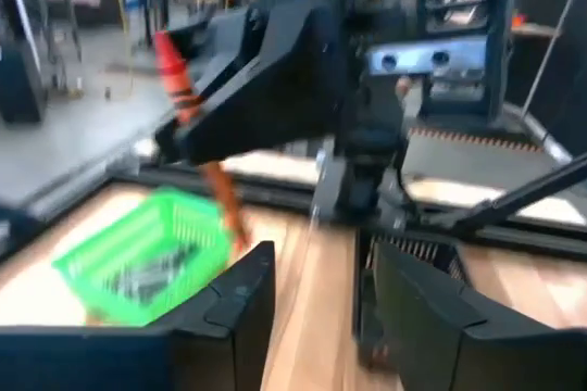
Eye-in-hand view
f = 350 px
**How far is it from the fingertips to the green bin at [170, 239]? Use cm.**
approx. 35.6 cm

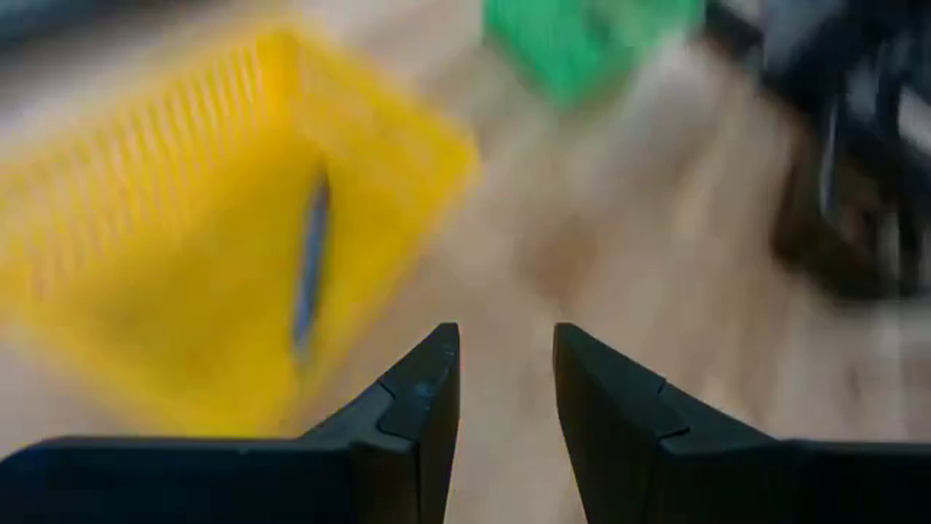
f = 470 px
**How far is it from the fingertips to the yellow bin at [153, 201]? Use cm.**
approx. 17.1 cm

